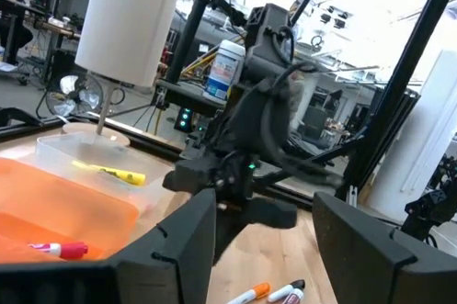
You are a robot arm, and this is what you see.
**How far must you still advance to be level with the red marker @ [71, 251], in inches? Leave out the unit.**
6.8

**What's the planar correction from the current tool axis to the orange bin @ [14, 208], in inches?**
left by 11.4, then down by 5.3

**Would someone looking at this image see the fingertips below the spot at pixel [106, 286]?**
no

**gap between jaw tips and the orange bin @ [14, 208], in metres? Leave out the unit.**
0.388

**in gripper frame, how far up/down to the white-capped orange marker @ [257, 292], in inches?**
down by 8.6

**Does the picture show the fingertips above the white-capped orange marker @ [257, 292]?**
yes

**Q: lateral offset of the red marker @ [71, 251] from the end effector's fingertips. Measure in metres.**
left by 0.198

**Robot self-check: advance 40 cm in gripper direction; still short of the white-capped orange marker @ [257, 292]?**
no

